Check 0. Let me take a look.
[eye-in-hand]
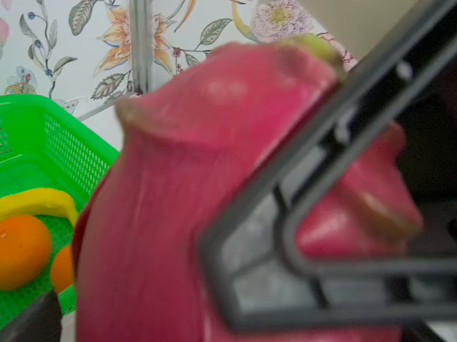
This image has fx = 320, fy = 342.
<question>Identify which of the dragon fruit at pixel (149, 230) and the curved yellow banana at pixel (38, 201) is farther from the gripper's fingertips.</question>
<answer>The curved yellow banana</answer>
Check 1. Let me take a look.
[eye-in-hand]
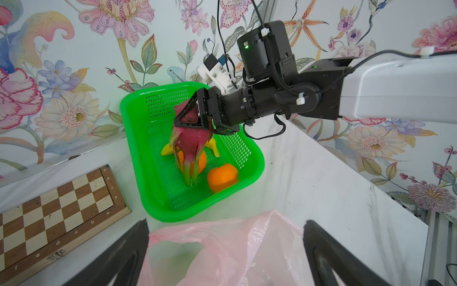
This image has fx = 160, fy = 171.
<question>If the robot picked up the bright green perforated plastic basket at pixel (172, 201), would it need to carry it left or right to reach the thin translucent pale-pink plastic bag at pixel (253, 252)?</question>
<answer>Right</answer>
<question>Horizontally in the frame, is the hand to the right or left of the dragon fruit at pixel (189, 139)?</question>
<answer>Right</answer>
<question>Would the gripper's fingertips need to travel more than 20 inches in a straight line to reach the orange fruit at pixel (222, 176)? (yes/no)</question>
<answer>No</answer>
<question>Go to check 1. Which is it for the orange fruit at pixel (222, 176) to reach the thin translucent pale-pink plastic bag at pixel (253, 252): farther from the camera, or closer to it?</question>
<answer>Closer</answer>
